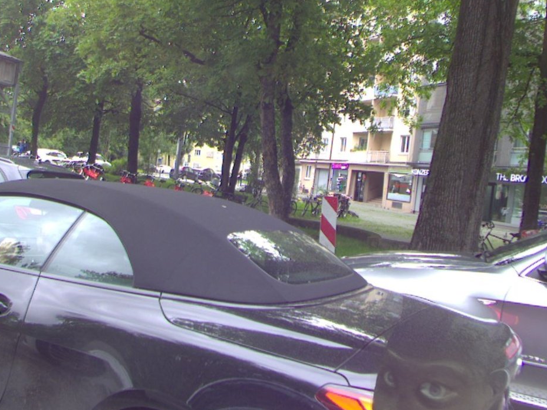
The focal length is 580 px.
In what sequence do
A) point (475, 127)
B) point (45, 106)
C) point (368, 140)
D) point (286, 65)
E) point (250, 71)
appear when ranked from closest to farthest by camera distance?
point (475, 127)
point (250, 71)
point (286, 65)
point (45, 106)
point (368, 140)

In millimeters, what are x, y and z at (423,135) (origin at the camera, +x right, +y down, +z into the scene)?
(10571, -4816, 43056)

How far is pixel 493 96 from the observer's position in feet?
32.4

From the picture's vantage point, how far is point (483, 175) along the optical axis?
32.6 feet

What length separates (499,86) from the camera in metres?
9.96

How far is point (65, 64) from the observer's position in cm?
1778

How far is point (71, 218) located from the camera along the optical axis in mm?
2942

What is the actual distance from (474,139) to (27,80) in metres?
20.2

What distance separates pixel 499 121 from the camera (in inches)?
398

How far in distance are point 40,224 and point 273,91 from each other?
37.6ft

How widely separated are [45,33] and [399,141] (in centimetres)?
3495

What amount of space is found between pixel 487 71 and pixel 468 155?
4.51 ft

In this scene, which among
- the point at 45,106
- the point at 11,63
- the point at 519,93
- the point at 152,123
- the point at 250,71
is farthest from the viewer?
the point at 152,123

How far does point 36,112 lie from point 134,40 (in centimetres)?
1659

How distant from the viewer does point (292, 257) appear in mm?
2932

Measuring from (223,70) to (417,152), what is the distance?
33.3m

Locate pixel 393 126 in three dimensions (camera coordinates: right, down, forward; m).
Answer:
(9.50, -6.10, 48.30)

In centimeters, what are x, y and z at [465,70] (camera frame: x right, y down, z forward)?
(316, -216, 1006)

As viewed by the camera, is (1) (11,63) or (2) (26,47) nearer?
(1) (11,63)

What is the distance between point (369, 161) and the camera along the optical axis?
1994 inches

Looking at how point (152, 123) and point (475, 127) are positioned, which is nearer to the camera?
point (475, 127)

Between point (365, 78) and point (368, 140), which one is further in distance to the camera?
point (368, 140)

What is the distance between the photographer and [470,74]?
10045 millimetres
